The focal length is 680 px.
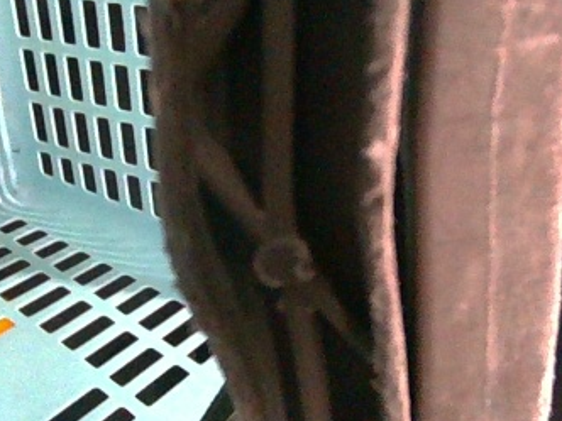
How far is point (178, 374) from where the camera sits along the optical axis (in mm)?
266

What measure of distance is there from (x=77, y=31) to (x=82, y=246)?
103 millimetres

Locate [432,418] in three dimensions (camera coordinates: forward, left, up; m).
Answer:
(0.073, -0.017, -0.023)

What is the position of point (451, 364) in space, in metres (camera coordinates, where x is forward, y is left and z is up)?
(0.074, -0.019, -0.017)

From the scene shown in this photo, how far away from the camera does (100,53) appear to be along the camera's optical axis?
31.2cm

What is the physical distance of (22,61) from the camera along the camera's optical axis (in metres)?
0.340

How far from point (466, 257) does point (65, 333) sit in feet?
0.800

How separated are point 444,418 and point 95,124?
0.289 meters

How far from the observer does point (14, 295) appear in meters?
0.307

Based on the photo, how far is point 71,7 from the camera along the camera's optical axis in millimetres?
311

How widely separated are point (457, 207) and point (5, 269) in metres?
0.292

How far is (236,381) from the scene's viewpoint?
0.075 metres

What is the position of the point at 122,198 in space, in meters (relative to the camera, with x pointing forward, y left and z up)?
(0.348, 0.081, 0.006)

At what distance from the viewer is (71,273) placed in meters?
0.318

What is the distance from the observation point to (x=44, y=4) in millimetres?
321

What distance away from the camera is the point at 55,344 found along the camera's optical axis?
0.282 metres
